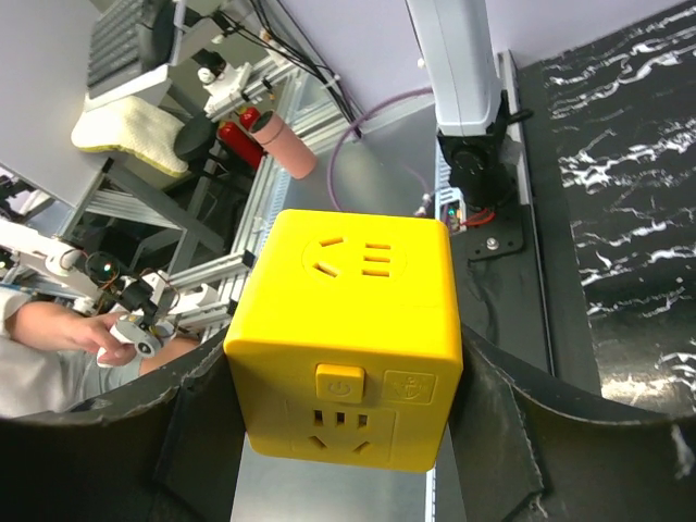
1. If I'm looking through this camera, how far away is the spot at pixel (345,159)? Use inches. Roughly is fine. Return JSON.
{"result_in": 33}
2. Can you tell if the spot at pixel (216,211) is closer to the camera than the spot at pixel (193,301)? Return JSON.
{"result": false}
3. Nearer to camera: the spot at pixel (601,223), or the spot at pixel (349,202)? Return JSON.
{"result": "spot at pixel (601,223)"}
